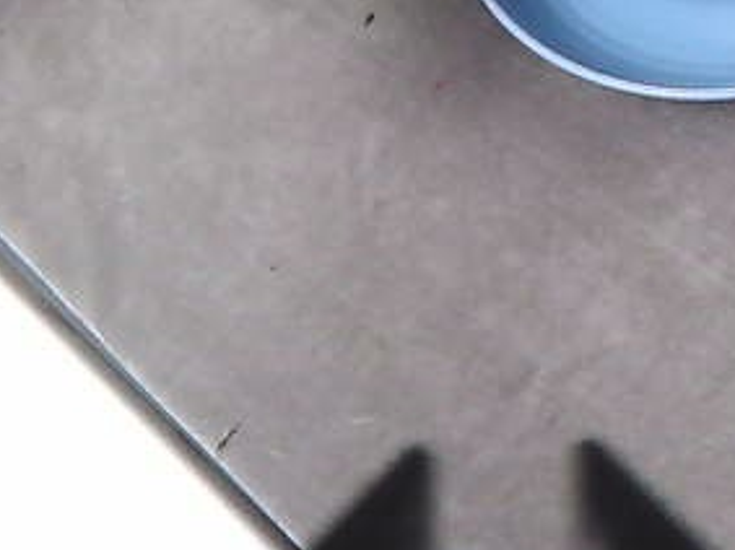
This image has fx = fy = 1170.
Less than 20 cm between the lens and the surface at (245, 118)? nope
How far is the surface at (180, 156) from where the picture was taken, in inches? It's about 18 in away.
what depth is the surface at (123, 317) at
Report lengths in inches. Depth: 17 in.
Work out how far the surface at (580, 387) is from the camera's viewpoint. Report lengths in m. Estimated at 0.35 m.
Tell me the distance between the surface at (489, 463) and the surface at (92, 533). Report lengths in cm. ~14 cm
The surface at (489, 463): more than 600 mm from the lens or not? nope
